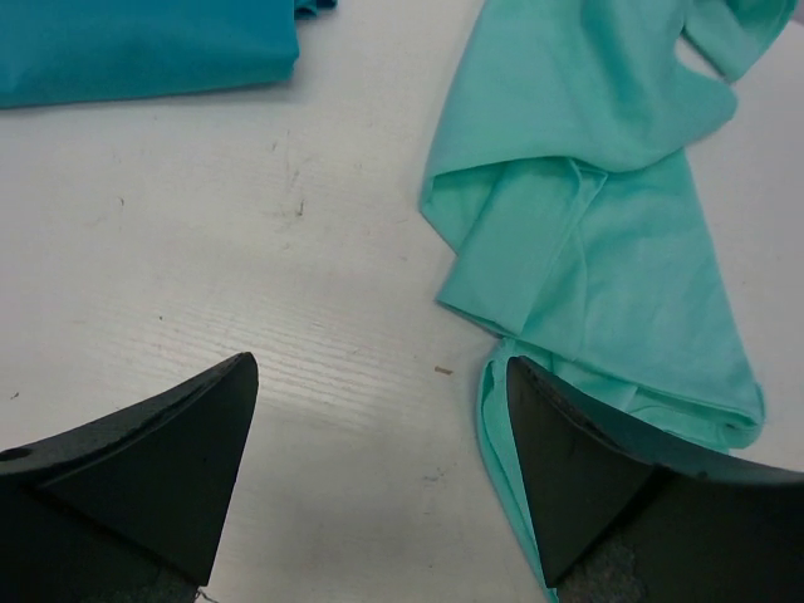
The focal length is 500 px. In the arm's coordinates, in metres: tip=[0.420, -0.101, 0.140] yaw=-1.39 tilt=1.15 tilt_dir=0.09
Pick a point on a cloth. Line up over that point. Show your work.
Cloth: at (559, 194)
Spot straight below the gripper: (346, 395)
Gap right in the image ≈ 0.123 m
Gap up in the image ≈ 0.123 m
Image right, in the arm's axes = (cos(yaw), sin(yaw)) = (cos(-1.39), sin(-1.39)) = (0.180, -0.984)
Image up, in the arm's axes = (-sin(yaw), cos(yaw)) = (0.984, 0.180)
Move = gap right × image right + gap up × image up = 0.123 × (0.180, -0.984) + 0.123 × (0.984, 0.180) = (0.143, -0.099) m
Target = tip + move = (0.420, -0.101) + (0.143, -0.099) = (0.563, -0.200) m
Distance to move = √(0.143² + (-0.099)²) = 0.174 m
Lined up already (within 0.02 m)? 0.174 ≥ 0.02, so no
